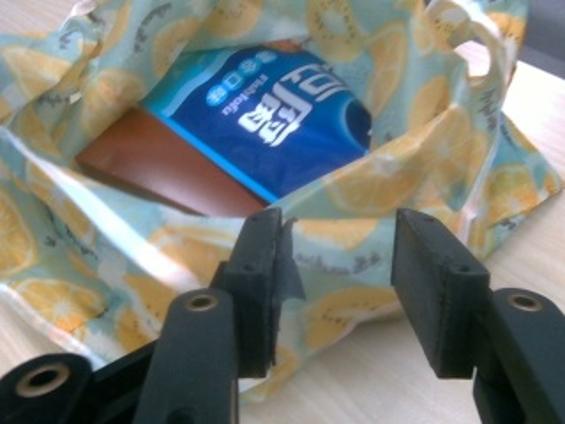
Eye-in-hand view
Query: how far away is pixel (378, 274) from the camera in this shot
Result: 14.7 centimeters.
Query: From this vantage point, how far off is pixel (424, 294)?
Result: 8.1 centimeters.
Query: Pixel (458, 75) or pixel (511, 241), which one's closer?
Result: Pixel (458, 75).
